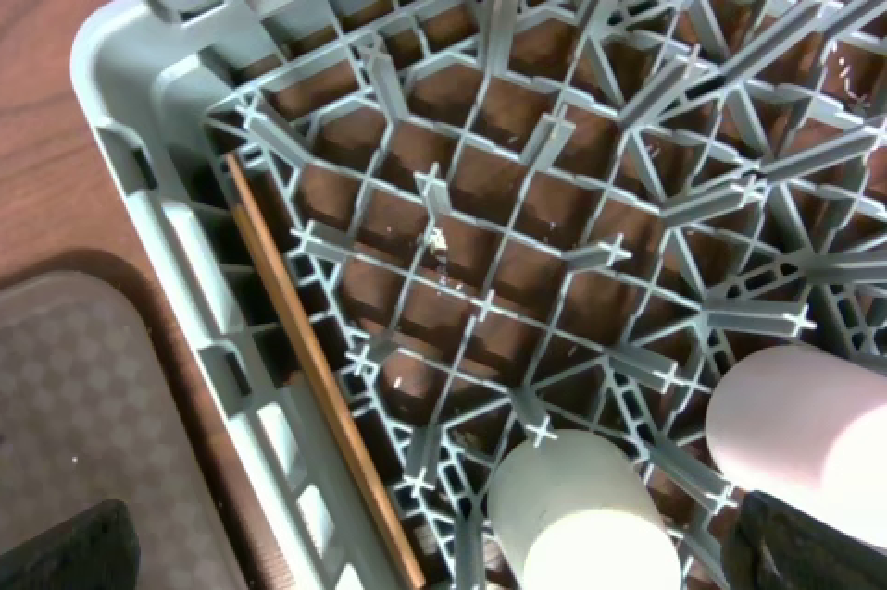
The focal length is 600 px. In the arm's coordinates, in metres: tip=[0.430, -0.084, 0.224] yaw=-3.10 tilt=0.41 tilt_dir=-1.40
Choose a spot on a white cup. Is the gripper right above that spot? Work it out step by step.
White cup: at (589, 553)
Spot straight below the gripper: (448, 388)
Gap right in the image ≈ 0.054 m
Gap up in the image ≈ -0.049 m
Image right, in the arm's axes = (cos(yaw), sin(yaw)) = (cos(-3.10), sin(-3.10)) = (-0.999, -0.042)
Image up, in the arm's axes = (-sin(yaw), cos(yaw)) = (0.042, -0.999)
Move = gap right · image right + gap up · image up = 0.054 · (-0.999, -0.042) + (-0.049) · (0.042, -0.999) = (-0.056, 0.047) m
Goal = tip + move = (0.430, -0.084) + (-0.056, 0.047) = (0.374, -0.037) m
Length of the move = √((-0.056)² + 0.047²) = 0.073 m
Lined up (within 0.02 m)? 0.073 ≥ 0.02, so no
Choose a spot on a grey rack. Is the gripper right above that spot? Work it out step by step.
Grey rack: at (795, 252)
Spot straight below the gripper: (448, 388)
Gap right in the image ≈ 0.173 m
Gap up in the image ≈ 0.071 m
Image right, in the arm's axes = (cos(yaw), sin(yaw)) = (cos(-3.10), sin(-3.10)) = (-0.999, -0.042)
Image up, in the arm's axes = (-sin(yaw), cos(yaw)) = (0.042, -0.999)
Move = gap right · image right + gap up · image up = 0.173 · (-0.999, -0.042) + 0.071 · (0.042, -0.999) = (-0.170, -0.078) m
Goal = tip + move = (0.430, -0.084) + (-0.170, -0.078) = (0.260, -0.162) m
Length of the move = √((-0.170)² + (-0.078)²) = 0.187 m
Lined up (within 0.02 m)? 0.187 ≥ 0.02, so no
